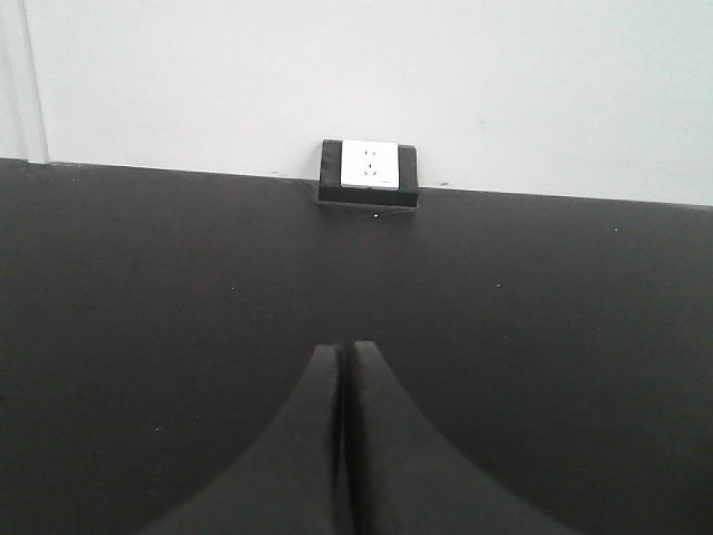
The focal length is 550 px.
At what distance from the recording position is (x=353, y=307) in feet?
1.858

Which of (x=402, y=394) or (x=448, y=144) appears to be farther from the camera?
(x=448, y=144)

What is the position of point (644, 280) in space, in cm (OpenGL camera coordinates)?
(36.3, -4.6, -67.0)

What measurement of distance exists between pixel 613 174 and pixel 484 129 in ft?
0.759

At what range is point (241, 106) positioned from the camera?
83.7cm

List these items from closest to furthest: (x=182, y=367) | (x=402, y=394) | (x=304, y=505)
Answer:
(x=304, y=505) < (x=402, y=394) < (x=182, y=367)

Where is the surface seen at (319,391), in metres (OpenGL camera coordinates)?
(-0.004, -0.025, -0.093)

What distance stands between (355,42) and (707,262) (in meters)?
0.564

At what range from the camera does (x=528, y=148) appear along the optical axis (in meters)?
0.877

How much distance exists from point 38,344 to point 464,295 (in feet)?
1.357

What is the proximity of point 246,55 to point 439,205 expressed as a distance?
0.359 metres

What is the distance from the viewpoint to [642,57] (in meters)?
0.816

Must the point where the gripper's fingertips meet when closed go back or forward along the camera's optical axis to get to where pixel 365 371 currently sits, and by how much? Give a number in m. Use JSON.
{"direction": "back", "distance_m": 0.017}

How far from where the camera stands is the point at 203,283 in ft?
1.914

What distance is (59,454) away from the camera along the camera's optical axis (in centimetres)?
37.3

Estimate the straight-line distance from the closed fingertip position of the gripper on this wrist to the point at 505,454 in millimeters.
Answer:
334

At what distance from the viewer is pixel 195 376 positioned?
1.487ft

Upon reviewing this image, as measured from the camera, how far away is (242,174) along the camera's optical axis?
0.885 metres

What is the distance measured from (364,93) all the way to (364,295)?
0.375 metres

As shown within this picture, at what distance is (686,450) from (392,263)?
0.338m

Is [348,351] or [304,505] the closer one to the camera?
[304,505]

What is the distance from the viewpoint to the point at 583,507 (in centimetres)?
37.1

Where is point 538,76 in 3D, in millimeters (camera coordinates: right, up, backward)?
(290, 247, -826)

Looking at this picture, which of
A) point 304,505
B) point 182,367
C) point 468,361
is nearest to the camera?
point 304,505

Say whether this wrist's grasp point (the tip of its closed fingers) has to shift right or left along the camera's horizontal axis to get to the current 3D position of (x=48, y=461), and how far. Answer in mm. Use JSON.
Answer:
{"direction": "left", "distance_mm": 196}

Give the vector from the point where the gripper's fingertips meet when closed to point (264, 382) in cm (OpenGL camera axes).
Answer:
(-6.6, -8.6, -33.3)

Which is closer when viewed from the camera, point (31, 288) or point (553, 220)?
point (31, 288)
